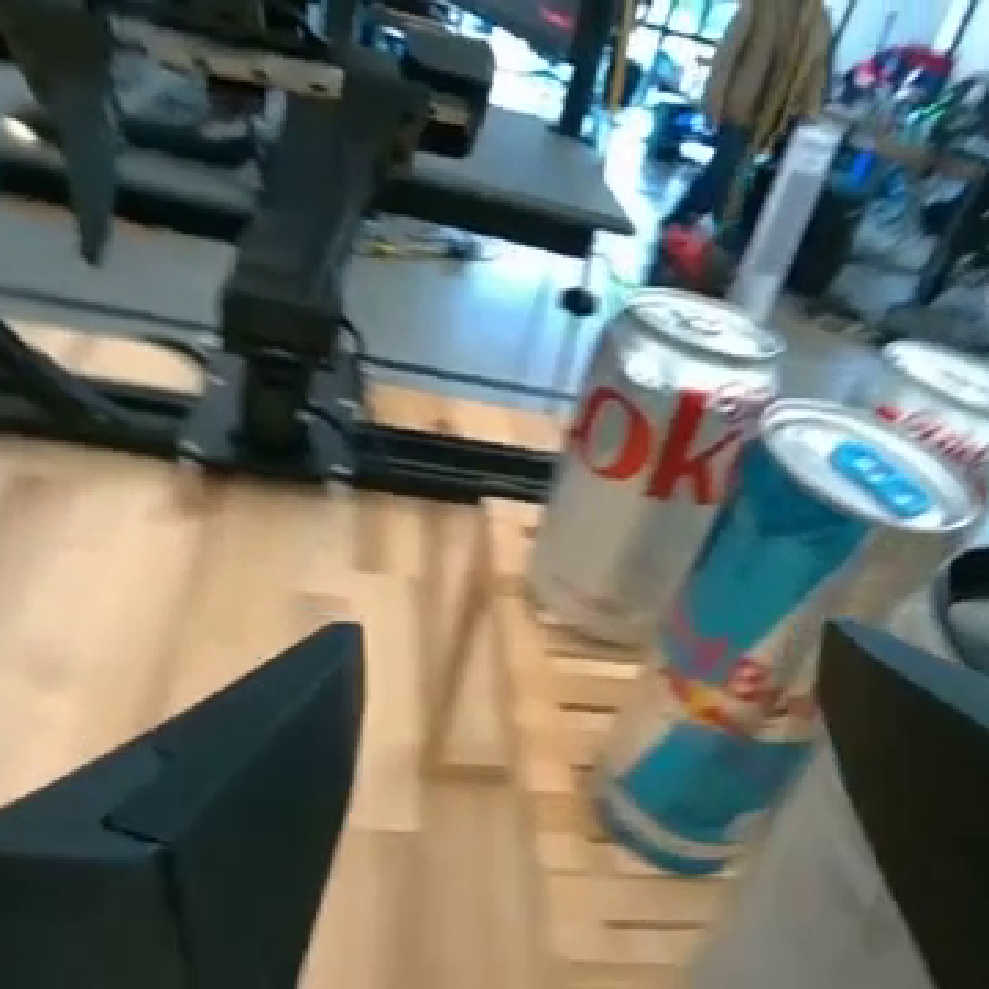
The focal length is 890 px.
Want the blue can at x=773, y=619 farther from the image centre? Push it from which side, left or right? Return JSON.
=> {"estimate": "left"}
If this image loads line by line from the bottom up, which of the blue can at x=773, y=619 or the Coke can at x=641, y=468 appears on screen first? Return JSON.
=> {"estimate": "the blue can"}
